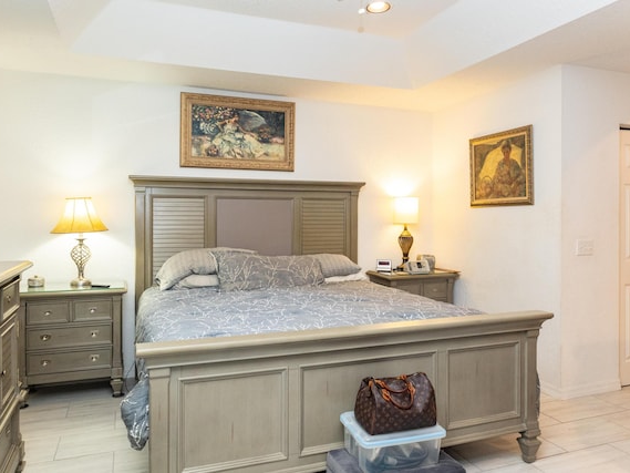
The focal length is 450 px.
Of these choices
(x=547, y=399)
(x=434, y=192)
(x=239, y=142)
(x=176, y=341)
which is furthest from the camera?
(x=434, y=192)

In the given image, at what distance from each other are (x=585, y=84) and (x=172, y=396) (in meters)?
3.48

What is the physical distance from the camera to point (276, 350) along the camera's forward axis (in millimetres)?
1874

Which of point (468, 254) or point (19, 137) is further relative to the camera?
point (468, 254)

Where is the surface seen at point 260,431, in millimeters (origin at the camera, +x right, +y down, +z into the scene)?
(-226, 809, 1882)

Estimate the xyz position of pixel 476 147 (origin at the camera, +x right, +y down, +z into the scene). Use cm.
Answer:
(144, -79, 409)

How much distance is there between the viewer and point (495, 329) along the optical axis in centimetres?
228

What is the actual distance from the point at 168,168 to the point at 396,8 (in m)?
2.15

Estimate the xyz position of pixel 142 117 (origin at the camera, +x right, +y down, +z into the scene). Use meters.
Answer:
(-1.42, -0.98, 3.71)

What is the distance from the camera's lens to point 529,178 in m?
3.53

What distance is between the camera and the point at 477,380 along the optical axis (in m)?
2.27

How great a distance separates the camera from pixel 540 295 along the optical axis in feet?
11.4

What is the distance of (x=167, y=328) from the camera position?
2156 mm

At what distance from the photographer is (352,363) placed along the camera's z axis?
2.03 m

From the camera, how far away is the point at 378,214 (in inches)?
178

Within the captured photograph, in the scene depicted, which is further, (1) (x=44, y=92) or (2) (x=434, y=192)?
(2) (x=434, y=192)

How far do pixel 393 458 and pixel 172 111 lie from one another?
3134mm

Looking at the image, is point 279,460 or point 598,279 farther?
point 598,279

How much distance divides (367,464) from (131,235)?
269 cm

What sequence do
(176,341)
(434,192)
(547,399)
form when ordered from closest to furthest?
(176,341), (547,399), (434,192)

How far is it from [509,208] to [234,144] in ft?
7.80

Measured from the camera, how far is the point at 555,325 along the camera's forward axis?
11.0ft

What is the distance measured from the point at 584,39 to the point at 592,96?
732 mm
